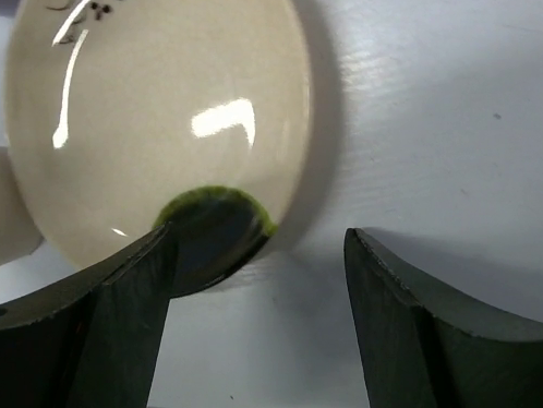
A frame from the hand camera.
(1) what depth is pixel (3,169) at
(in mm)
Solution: 204
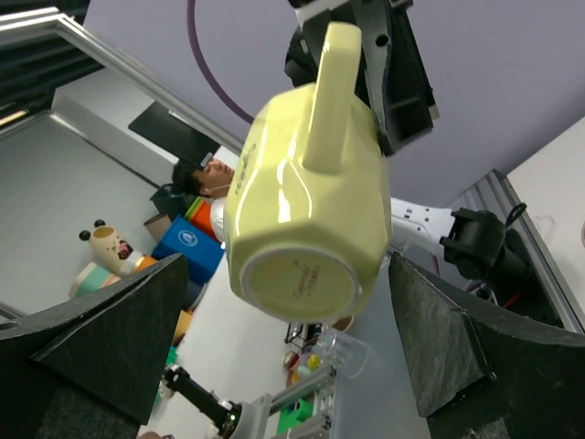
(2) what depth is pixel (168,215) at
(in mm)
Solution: 2786
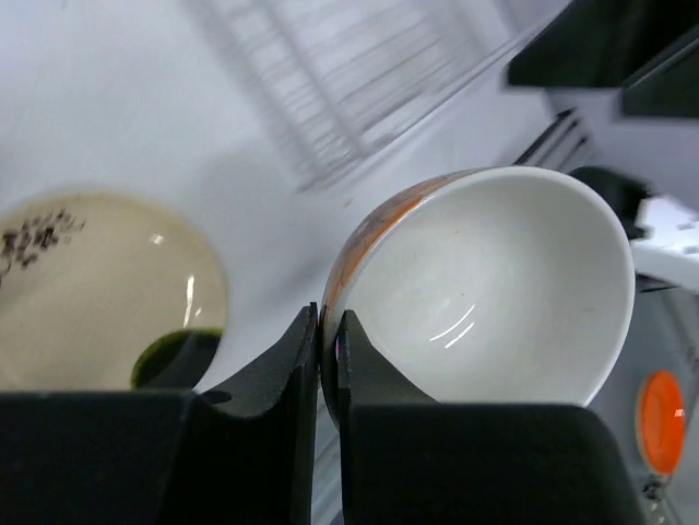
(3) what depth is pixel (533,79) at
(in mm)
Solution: 231
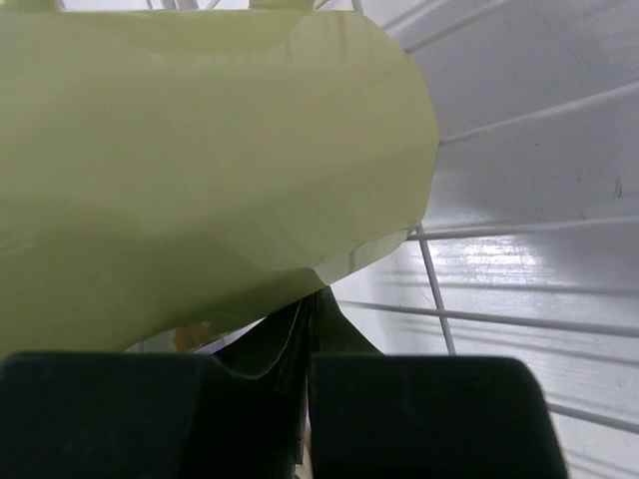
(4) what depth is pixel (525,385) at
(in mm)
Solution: 32
